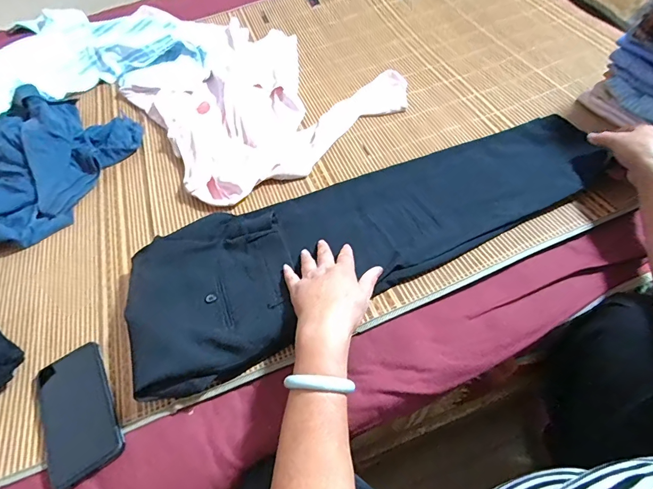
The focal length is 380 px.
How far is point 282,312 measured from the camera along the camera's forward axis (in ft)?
1.624

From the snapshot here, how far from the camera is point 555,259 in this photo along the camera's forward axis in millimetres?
498

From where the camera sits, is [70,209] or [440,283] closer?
[440,283]

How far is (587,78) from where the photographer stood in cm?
73.3

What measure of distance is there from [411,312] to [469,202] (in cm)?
21.3

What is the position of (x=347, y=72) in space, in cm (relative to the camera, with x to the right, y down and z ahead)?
(4.9, -39.2, 86.1)

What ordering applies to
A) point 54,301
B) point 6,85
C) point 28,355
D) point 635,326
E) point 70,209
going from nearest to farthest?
1. point 635,326
2. point 28,355
3. point 54,301
4. point 70,209
5. point 6,85

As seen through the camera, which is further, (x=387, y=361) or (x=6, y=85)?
(x=6, y=85)

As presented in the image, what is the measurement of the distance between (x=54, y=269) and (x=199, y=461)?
0.386 meters

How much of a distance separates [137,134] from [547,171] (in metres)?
0.747

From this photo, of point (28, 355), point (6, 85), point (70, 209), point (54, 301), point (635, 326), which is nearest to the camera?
point (635, 326)

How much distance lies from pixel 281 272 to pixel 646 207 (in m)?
0.496

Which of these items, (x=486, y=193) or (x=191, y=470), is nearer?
(x=191, y=470)

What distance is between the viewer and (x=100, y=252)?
0.622m

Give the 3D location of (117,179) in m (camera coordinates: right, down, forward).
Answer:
(-0.379, -0.118, 0.715)

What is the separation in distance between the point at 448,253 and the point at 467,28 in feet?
2.178

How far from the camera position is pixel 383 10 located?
3.266ft

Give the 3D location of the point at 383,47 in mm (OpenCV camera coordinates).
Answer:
(139, -471, 896)

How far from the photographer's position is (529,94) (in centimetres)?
71.1

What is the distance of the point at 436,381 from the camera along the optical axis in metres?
0.458

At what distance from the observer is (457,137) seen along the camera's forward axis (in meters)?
0.689

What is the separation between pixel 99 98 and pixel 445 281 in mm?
853

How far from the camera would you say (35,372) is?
0.507m
